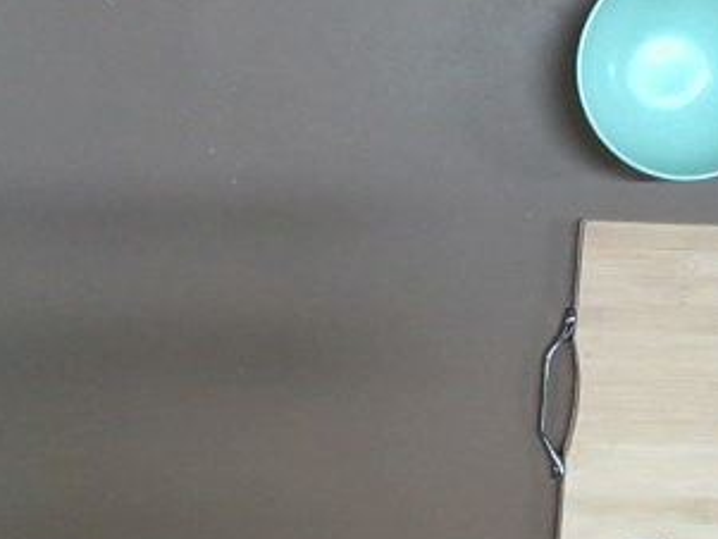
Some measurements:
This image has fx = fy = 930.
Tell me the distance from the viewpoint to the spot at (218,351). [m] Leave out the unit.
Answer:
0.621
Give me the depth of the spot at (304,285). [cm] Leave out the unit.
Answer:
61.0
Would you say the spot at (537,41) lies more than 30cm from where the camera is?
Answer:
Yes
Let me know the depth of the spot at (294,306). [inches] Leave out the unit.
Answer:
24.1
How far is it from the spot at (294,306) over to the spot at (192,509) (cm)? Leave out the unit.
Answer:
15.8
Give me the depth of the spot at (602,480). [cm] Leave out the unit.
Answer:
61.5
